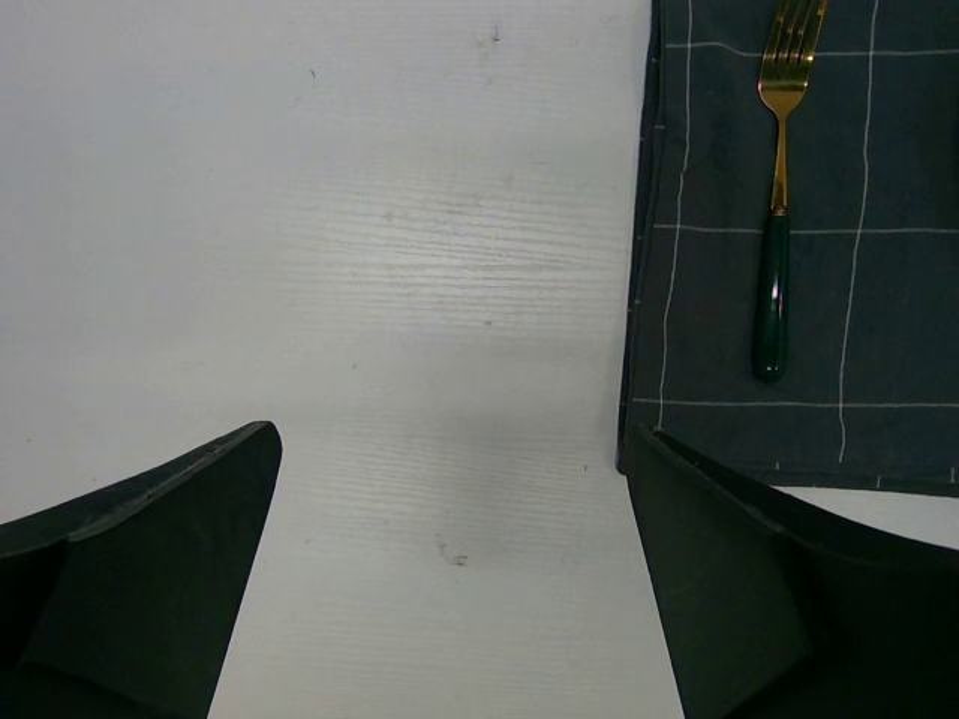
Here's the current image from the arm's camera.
### how far r the fingers from the fork
(A) 27.2 centimetres (B) 13.1 centimetres
(A)

